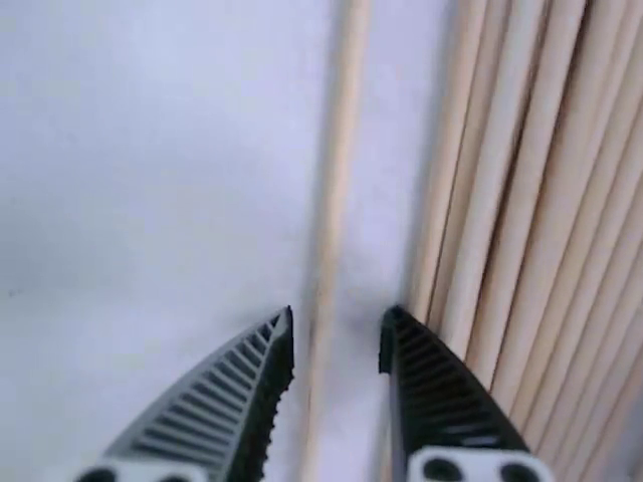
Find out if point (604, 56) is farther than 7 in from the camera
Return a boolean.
false
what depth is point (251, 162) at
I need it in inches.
It's roughly 4.5 in from the lens.
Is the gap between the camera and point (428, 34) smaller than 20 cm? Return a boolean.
true
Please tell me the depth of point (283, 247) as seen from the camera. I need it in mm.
It's roughly 120 mm from the lens.
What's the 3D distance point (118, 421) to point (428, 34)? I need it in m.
I'd say 0.138 m.
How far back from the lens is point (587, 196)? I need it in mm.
Roughly 113 mm from the viewpoint.
